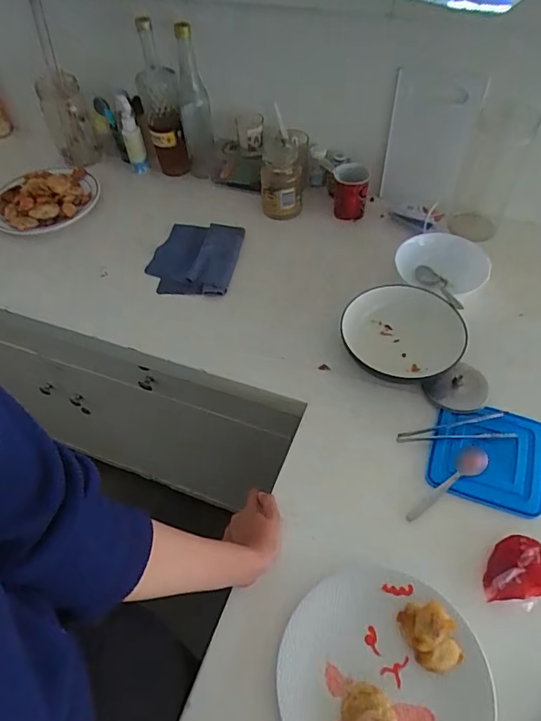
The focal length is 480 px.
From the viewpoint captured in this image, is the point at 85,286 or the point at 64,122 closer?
the point at 85,286

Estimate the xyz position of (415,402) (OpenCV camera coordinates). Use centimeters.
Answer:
(20.2, 5.8, 66.3)

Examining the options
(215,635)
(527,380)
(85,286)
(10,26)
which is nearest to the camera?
(215,635)

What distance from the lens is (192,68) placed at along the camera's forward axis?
2.711 ft

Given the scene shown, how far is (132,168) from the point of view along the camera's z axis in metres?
1.013

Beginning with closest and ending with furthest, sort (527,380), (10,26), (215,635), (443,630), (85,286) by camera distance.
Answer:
1. (443,630)
2. (215,635)
3. (527,380)
4. (85,286)
5. (10,26)

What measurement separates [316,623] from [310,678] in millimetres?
50

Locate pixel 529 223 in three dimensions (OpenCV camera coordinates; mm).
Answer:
(472, -248, 870)

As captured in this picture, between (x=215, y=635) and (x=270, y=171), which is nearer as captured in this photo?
(x=215, y=635)

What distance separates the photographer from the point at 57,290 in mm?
801

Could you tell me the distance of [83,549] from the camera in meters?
0.328

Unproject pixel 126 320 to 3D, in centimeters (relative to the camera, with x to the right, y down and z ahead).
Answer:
(-24.1, -6.7, 80.0)

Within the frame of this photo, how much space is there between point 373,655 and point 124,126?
97.8 centimetres

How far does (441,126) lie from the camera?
913mm

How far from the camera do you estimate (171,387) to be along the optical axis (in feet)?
2.858

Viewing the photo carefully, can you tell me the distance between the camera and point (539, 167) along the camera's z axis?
827 millimetres

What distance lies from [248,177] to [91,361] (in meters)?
0.456

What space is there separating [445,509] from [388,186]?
2.571 ft

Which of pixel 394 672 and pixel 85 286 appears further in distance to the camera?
pixel 85 286

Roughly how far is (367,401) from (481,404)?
152mm

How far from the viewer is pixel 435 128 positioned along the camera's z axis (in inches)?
36.16

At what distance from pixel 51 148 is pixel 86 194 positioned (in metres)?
0.224

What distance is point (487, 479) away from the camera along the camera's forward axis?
59.0 centimetres
